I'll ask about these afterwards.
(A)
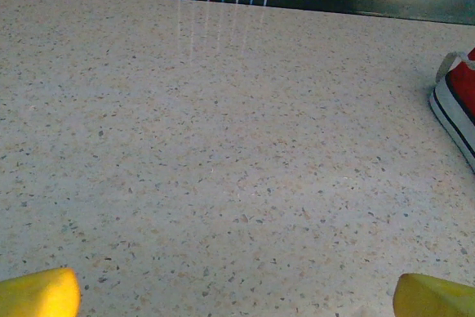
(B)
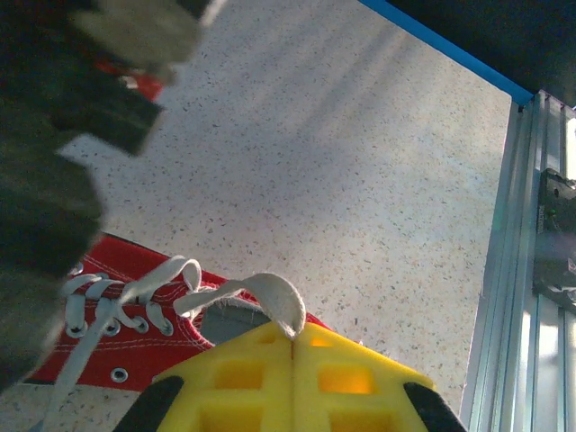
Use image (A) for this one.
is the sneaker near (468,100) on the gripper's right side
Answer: yes
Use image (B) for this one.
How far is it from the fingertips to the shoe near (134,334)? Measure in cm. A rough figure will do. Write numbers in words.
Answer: eleven centimetres
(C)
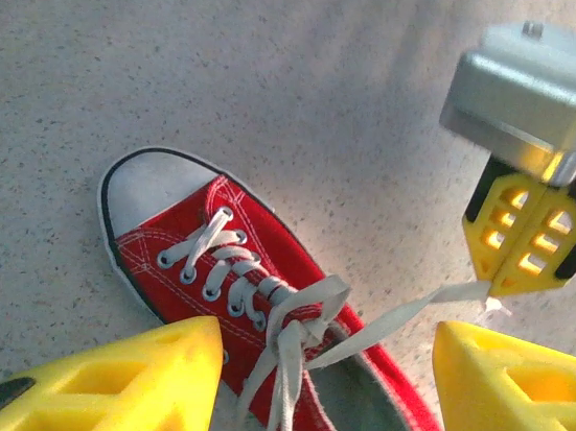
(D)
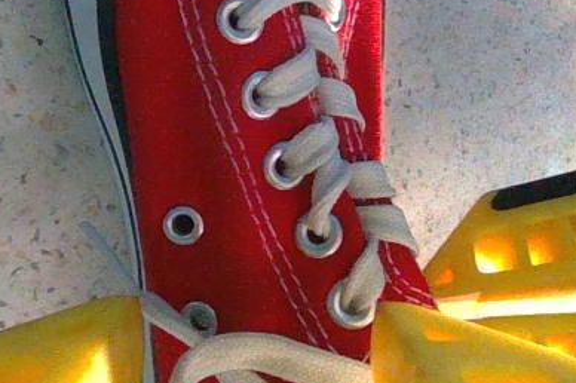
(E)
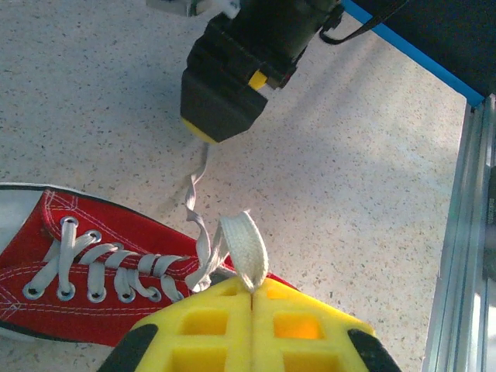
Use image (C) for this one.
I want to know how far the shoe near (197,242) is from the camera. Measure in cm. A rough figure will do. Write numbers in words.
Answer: twenty-one centimetres
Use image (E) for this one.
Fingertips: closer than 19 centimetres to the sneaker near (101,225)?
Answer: yes
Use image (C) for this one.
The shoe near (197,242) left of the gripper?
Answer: yes
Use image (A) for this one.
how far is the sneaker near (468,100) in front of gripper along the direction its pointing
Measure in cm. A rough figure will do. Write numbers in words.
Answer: twenty centimetres
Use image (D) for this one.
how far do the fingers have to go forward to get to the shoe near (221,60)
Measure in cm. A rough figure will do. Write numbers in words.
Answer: four centimetres
